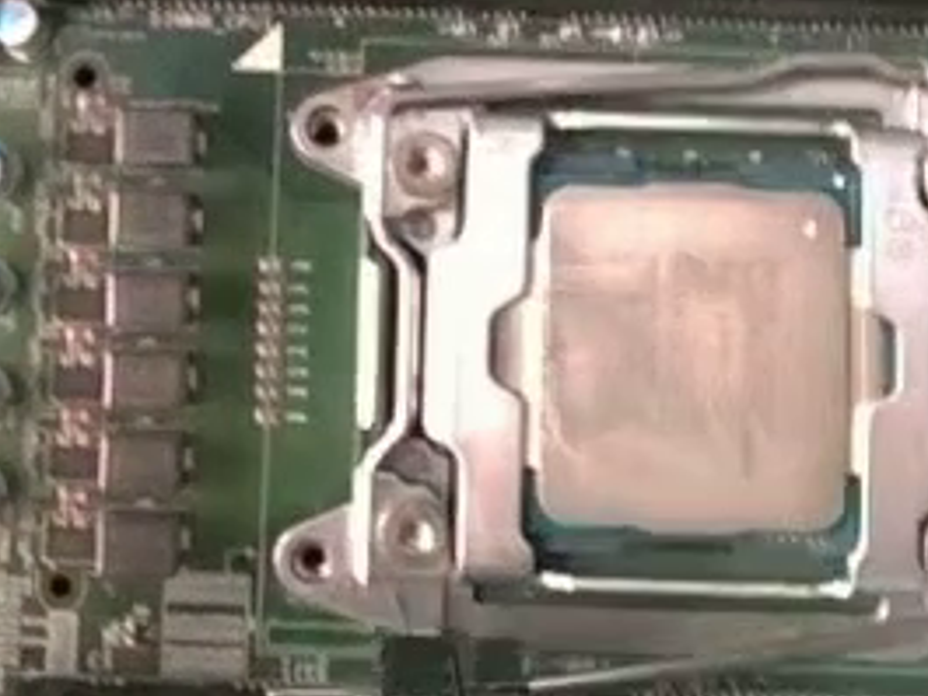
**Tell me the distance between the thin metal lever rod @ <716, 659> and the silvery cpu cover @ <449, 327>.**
Approximately 54 mm

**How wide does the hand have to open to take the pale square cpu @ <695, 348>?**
Approximately 41 mm

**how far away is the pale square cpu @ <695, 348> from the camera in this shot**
Approximately 173 mm

